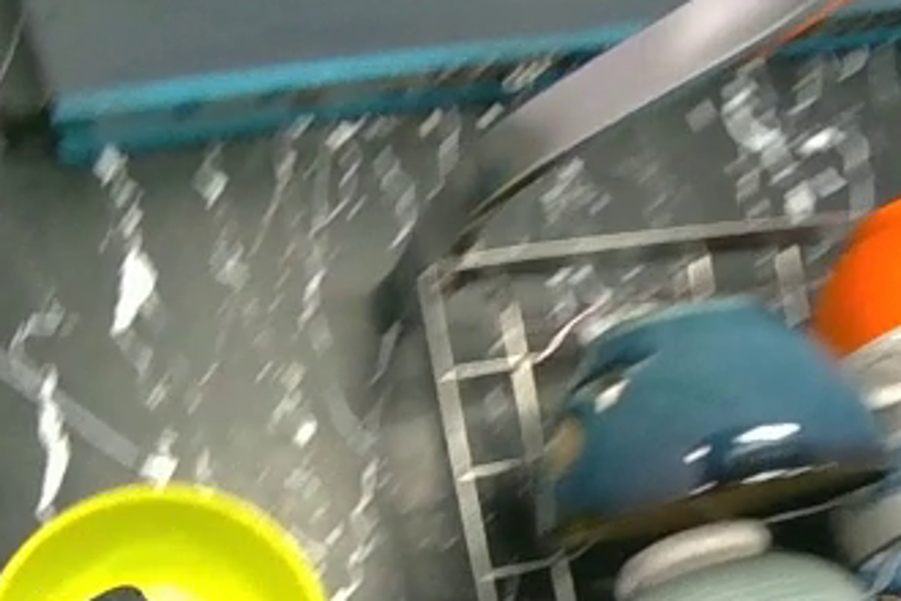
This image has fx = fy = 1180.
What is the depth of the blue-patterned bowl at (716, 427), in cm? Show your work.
Physical size ≈ 9.8 cm
Opposite edges: (550, 444), (847, 384)
Size in the image = √((847 − 550)² + (444 − 384)²) = 303 px
Depth = focal length × physical size ÷ size in the image = 1180 × 9.8 ÷ 303 = 38.2 cm
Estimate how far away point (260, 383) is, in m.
0.464
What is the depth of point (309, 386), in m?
0.470
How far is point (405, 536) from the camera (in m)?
0.470
